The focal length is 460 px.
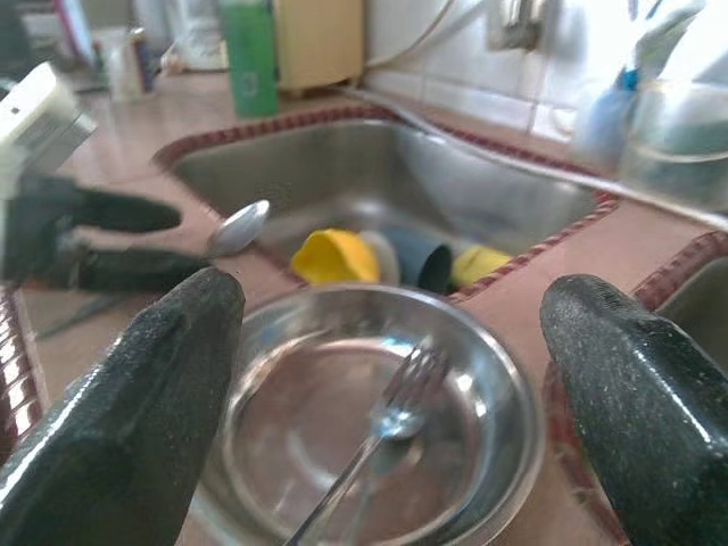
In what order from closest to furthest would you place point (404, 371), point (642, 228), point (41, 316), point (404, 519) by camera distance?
point (404, 519) → point (404, 371) → point (41, 316) → point (642, 228)

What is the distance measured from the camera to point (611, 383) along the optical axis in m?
0.073

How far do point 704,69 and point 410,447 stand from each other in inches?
17.73

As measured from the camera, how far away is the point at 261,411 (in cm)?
20.7

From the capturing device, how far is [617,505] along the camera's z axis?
74mm

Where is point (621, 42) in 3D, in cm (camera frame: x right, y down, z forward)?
(26.3, -22.9, 46.2)

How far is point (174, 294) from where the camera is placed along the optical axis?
8.3 centimetres

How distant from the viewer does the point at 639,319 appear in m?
0.072

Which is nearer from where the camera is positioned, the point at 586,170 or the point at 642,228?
the point at 642,228

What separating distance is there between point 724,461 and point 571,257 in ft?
0.965

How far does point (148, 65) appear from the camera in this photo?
67.9 cm

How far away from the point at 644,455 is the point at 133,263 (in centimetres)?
25.7

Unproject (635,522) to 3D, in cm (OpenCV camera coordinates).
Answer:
(4.2, 3.9, 7.0)

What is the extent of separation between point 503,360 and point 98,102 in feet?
2.361

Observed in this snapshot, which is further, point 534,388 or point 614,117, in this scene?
point 614,117

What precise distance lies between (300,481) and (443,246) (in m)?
0.357

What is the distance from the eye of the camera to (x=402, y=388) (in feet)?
0.714

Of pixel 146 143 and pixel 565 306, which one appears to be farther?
pixel 146 143

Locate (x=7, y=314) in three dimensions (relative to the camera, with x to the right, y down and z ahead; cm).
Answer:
(-20.7, 2.7, 26.6)

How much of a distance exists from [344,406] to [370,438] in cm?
2.1

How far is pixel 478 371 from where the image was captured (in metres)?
0.206

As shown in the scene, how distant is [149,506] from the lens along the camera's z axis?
2.40 inches

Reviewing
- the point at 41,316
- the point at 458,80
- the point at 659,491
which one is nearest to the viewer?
the point at 659,491
